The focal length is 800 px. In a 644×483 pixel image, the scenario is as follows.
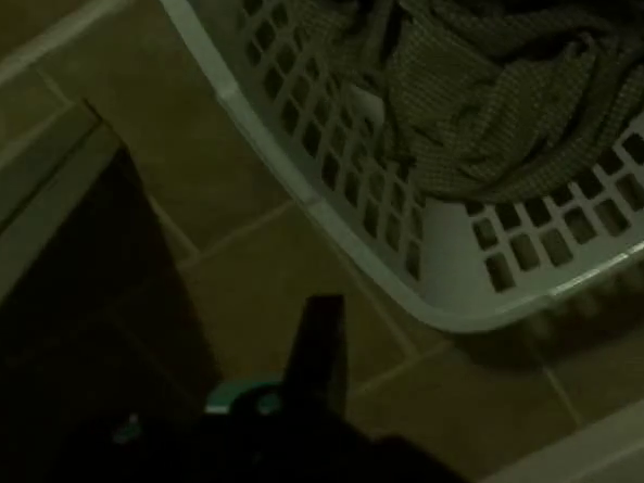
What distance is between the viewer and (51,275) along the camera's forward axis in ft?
3.843

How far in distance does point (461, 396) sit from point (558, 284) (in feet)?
1.881

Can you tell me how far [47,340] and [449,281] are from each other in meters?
0.664

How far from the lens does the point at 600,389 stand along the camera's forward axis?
1.341 metres

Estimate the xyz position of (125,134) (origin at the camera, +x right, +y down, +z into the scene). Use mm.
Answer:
(-243, -136, 1032)

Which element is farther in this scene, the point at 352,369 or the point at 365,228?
the point at 352,369

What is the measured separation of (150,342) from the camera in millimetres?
1243

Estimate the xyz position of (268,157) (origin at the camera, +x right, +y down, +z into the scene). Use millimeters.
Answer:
(-46, -74, 714)

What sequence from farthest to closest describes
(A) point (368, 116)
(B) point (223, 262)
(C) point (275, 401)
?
(B) point (223, 262) > (A) point (368, 116) > (C) point (275, 401)

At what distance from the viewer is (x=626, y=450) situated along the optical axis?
1.312m

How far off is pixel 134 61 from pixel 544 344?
77.4 cm

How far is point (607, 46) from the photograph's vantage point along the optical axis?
833mm

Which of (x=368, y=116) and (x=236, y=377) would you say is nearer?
(x=368, y=116)

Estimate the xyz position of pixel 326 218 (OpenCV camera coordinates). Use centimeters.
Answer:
(0.5, -2.1, 73.9)

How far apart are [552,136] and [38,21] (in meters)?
0.633

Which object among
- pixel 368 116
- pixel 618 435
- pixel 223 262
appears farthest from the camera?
pixel 618 435

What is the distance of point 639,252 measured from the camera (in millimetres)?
796

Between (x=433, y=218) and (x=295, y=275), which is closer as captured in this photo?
(x=433, y=218)

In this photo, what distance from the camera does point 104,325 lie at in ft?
4.018

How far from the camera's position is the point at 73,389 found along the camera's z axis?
4.264 ft

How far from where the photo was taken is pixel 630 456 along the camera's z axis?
130.3cm

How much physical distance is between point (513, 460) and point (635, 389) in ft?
0.853

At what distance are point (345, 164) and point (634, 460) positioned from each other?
0.811 m
